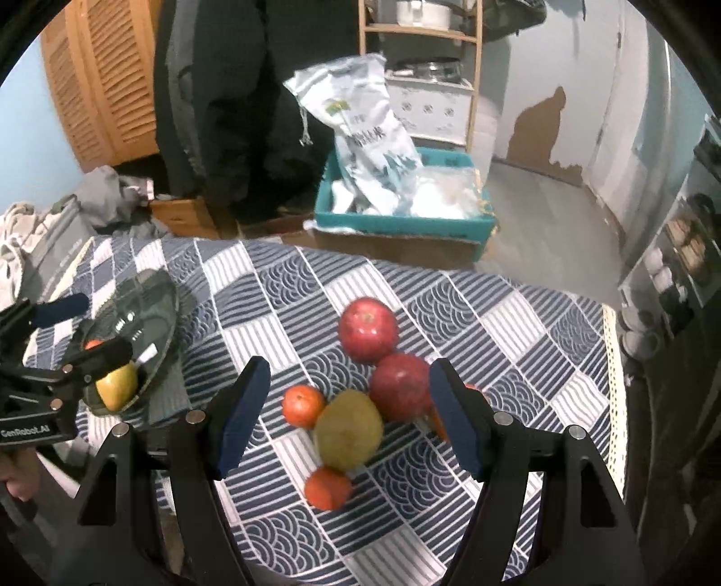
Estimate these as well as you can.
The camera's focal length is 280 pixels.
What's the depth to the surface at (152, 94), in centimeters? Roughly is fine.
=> The camera is 49 cm from the surface at (152, 94).
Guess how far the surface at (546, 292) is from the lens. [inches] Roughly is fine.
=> The surface at (546, 292) sits about 13 in away.
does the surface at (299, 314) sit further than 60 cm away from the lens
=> nope
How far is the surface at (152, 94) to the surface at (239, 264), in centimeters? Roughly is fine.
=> 66 cm or so.
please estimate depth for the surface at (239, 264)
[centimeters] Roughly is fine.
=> Roughly 40 cm.
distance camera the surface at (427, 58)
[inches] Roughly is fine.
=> Close to 23 in.
